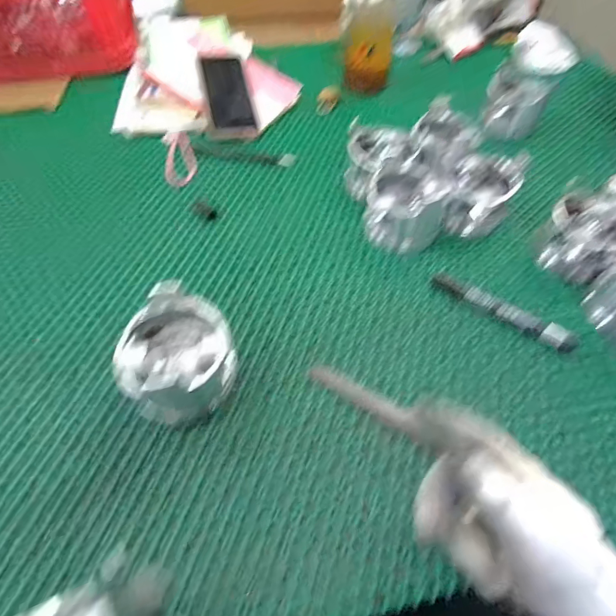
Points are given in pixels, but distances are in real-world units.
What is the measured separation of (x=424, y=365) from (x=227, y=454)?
0.193 meters

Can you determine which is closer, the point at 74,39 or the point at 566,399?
the point at 566,399

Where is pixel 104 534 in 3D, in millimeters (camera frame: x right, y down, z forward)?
(-147, 164, 284)

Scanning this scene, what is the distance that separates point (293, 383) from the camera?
0.356 m

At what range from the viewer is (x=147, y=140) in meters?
0.576

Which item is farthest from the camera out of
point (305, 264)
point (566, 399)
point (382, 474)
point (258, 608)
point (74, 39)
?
point (74, 39)

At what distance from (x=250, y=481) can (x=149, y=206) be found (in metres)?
0.367

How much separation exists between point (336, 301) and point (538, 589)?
10.64 inches

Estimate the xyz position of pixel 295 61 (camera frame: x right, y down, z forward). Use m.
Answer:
(-0.021, -0.432, 0.685)

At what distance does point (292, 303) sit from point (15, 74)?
64.7 cm

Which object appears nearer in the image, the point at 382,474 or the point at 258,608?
the point at 258,608

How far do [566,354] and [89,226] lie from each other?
550 mm

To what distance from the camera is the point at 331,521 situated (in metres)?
0.291

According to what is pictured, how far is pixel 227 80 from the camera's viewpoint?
59.7cm

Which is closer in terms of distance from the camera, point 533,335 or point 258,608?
point 258,608

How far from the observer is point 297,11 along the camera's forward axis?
75.1 cm

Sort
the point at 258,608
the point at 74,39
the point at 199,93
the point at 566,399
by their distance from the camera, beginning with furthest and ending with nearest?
the point at 74,39
the point at 199,93
the point at 566,399
the point at 258,608

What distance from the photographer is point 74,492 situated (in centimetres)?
30.1

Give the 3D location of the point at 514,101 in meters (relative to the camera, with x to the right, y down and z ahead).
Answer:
(0.304, -0.304, 0.573)

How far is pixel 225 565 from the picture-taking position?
10.78 inches

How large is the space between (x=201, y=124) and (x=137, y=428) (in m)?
0.442

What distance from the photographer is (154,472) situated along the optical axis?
31.2 cm

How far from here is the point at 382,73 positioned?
2.147 ft
